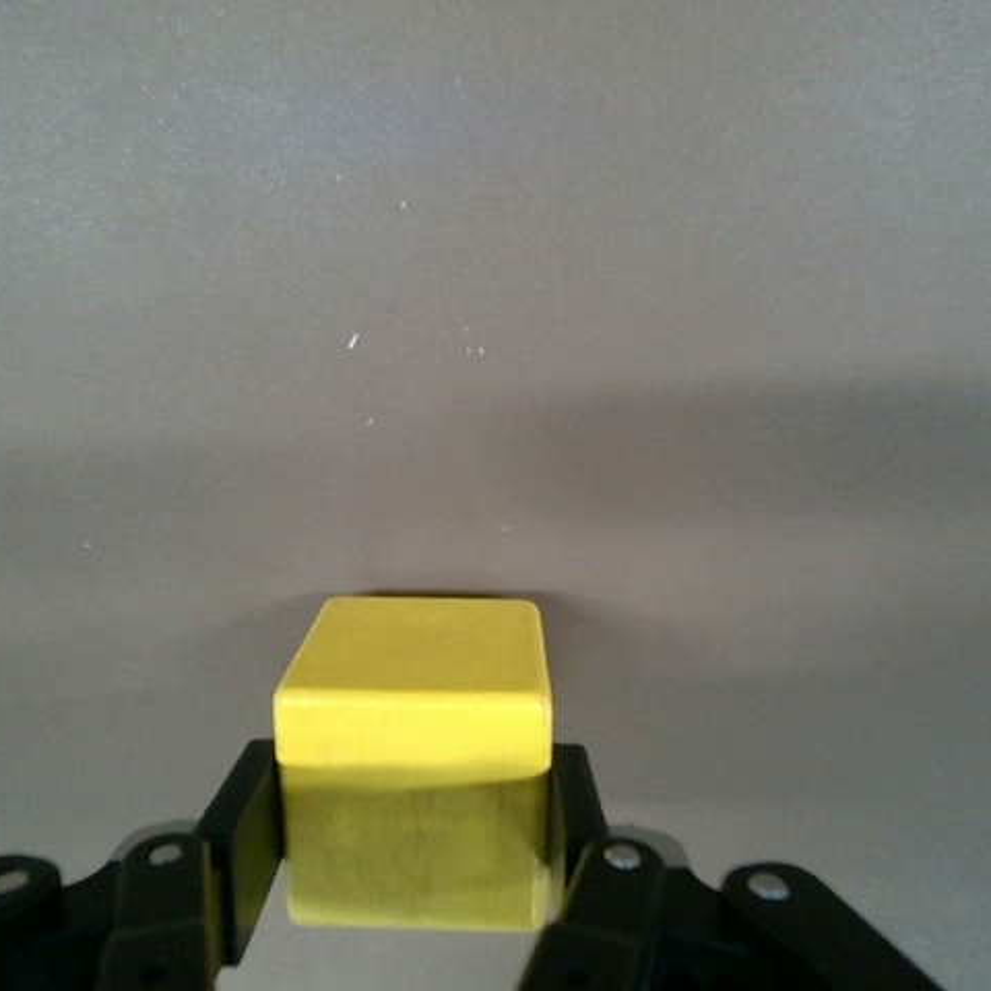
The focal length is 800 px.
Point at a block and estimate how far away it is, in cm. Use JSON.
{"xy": [416, 754], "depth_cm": 14.1}
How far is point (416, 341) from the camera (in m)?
0.182
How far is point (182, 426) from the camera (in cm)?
19.0
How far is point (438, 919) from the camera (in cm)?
14.8
